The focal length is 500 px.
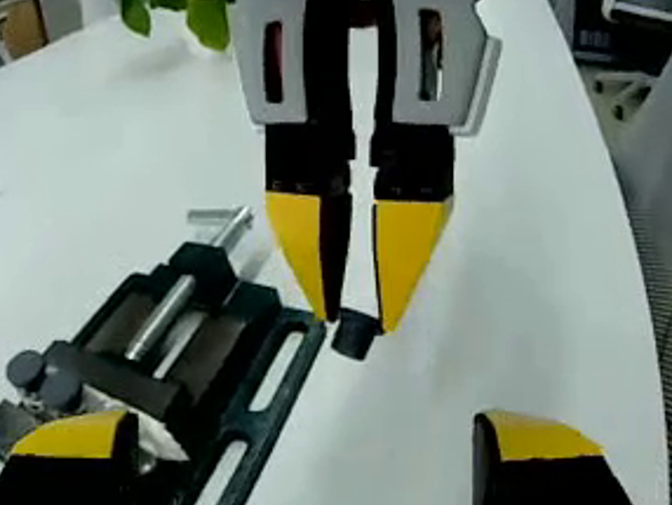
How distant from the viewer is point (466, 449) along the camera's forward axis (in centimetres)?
20.7

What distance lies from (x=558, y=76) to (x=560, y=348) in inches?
17.45

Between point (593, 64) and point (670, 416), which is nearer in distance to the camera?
point (670, 416)

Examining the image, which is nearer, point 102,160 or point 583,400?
point 583,400

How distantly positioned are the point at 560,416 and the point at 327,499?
114mm

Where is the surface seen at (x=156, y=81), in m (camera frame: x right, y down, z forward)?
(-0.260, -0.248, 0.661)

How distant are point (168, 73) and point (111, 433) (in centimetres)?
69.2

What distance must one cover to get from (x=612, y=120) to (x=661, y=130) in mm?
2020

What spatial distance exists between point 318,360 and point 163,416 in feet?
0.311

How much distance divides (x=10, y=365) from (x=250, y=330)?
0.388ft

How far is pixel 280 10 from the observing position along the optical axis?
0.467ft

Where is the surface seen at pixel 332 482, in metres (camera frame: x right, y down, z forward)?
(0.000, 0.100, 0.199)

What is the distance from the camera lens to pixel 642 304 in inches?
10.22

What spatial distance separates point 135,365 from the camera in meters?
0.209

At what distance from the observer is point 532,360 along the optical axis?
0.241m

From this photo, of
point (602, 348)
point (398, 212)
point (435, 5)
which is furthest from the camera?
point (602, 348)

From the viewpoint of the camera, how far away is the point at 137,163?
45.2 centimetres

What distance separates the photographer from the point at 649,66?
226.9 centimetres

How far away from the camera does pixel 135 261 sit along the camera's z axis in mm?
331

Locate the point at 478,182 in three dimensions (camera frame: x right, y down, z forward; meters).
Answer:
(0.112, -0.054, 0.378)

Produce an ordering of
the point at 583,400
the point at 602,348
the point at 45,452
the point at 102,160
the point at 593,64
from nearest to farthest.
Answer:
the point at 45,452
the point at 583,400
the point at 602,348
the point at 102,160
the point at 593,64

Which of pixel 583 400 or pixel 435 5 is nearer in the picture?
pixel 435 5

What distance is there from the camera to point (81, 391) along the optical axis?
0.566 feet
